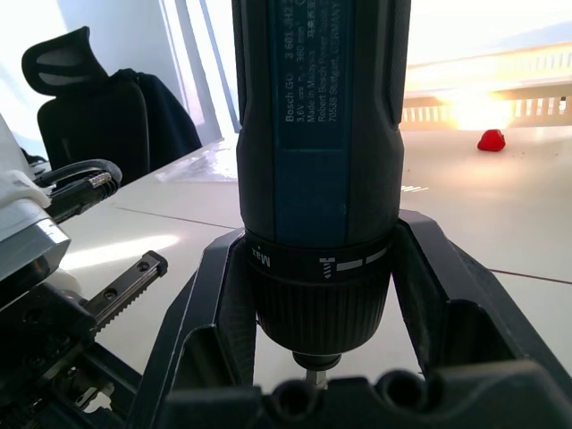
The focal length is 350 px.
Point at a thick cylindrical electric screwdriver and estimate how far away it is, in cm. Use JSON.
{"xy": [320, 63], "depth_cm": 6.1}
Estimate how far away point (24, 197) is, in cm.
9.9
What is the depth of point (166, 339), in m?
0.061
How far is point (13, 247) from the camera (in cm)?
9.5
